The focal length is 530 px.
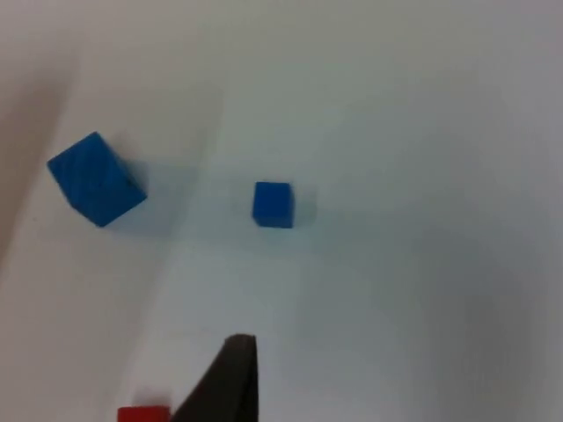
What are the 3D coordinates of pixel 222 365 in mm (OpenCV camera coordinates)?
(-11, 26, 100)

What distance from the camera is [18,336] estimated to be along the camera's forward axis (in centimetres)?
44.4

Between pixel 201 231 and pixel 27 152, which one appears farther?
pixel 27 152

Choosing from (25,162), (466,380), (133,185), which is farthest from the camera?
(25,162)

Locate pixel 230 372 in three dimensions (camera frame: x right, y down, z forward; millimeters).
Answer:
(-9, 26, 97)

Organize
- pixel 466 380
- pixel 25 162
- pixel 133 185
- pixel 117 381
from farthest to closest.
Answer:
pixel 25 162, pixel 133 185, pixel 117 381, pixel 466 380

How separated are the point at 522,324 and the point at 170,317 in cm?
26.8

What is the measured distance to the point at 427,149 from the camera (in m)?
0.46

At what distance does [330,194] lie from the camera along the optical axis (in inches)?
17.96

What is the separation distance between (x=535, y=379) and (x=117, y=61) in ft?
1.53

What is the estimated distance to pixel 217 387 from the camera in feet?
0.30

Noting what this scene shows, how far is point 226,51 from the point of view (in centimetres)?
52.9

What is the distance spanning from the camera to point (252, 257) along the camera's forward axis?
444mm

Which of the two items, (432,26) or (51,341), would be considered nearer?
(51,341)

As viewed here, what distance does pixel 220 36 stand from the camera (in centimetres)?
53.7

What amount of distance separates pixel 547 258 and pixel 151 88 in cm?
38.1

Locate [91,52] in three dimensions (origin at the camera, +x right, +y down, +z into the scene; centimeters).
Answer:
(-19.1, -17.7, 54.9)

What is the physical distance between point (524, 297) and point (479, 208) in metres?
0.08

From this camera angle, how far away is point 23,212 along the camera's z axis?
488mm

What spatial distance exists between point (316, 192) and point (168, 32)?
23.7cm

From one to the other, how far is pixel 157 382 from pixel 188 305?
0.207ft

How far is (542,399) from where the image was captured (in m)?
0.38
